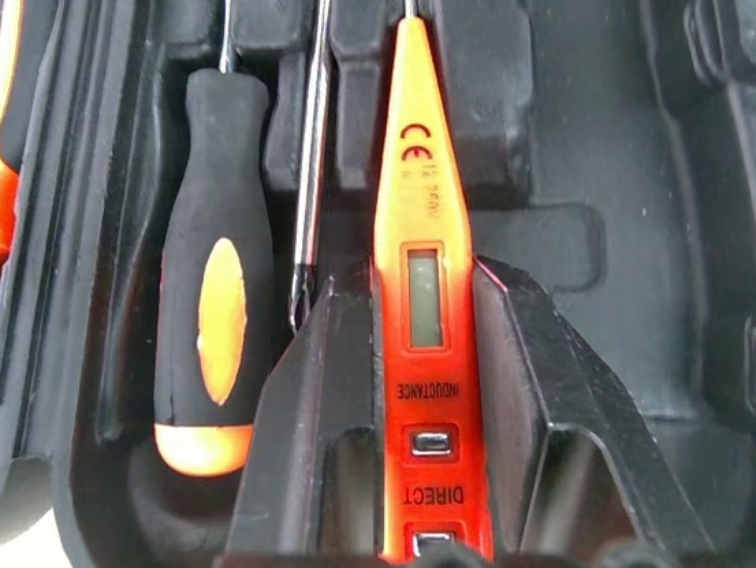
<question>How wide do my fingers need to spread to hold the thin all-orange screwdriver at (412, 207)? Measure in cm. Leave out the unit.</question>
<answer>1.7</answer>
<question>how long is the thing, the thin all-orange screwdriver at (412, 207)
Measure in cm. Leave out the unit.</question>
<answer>10.0</answer>
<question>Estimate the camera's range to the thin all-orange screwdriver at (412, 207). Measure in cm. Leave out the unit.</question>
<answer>9.6</answer>
